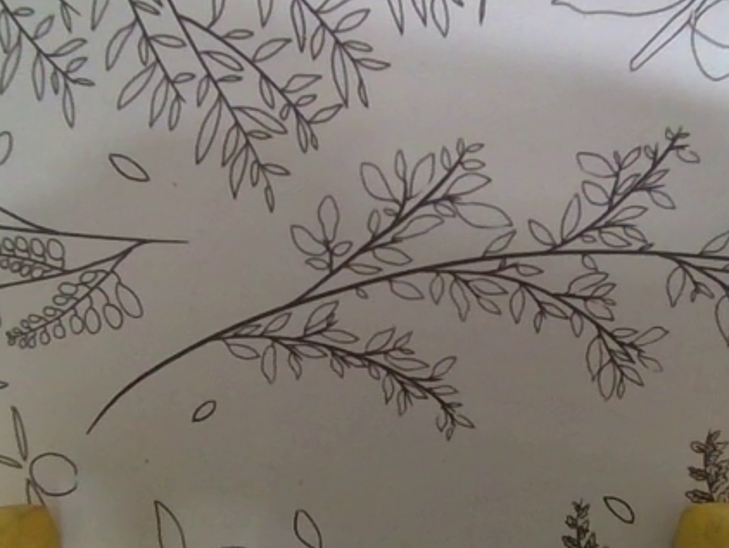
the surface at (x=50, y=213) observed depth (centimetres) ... 9
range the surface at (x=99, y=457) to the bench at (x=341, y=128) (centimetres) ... 6
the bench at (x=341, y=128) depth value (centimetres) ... 9
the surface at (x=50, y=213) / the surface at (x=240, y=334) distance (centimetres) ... 3
